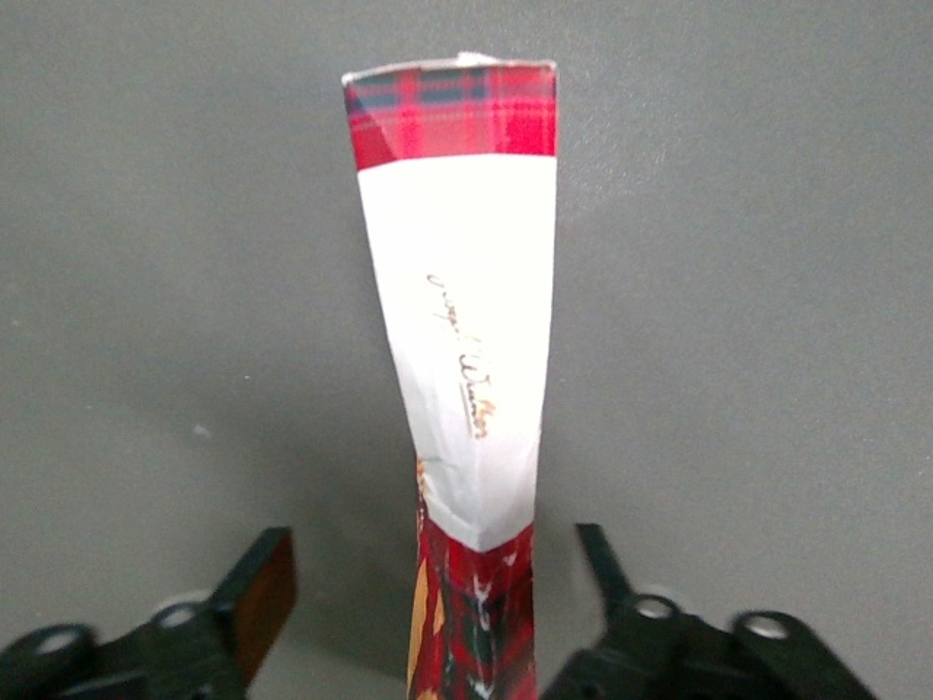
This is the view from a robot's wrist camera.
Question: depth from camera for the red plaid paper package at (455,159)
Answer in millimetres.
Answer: 101

